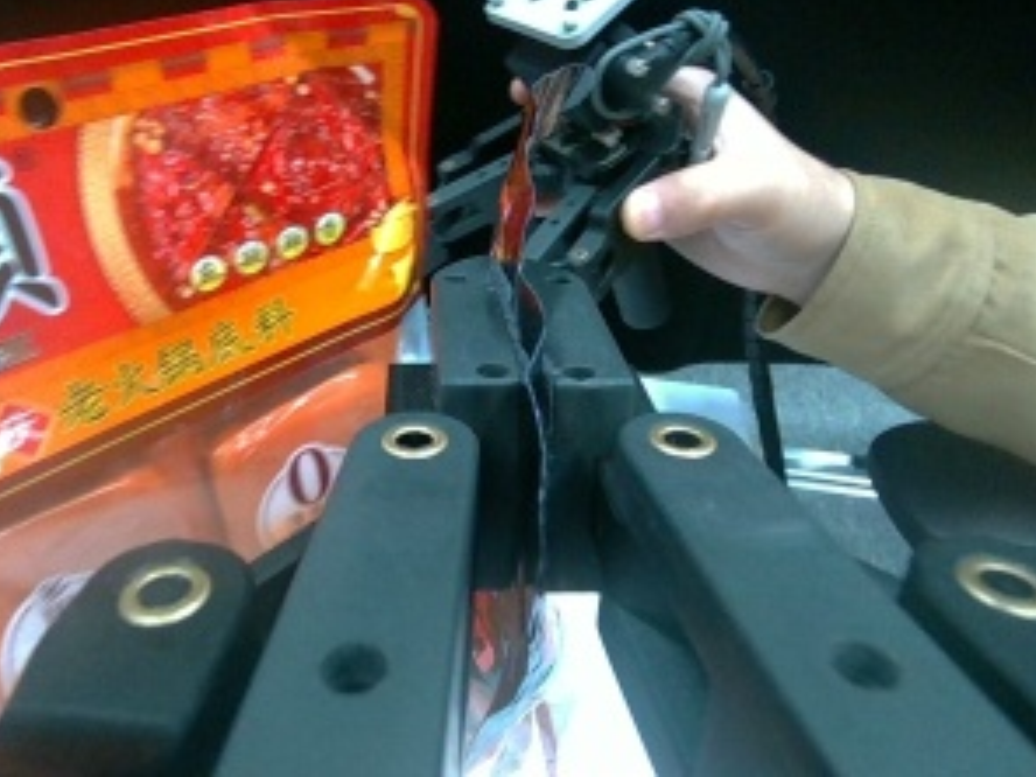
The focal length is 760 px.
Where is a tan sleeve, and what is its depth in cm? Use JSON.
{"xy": [1009, 320], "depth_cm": 32.7}
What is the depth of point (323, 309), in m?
0.202
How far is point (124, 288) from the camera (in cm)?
16.7
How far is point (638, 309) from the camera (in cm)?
36.7
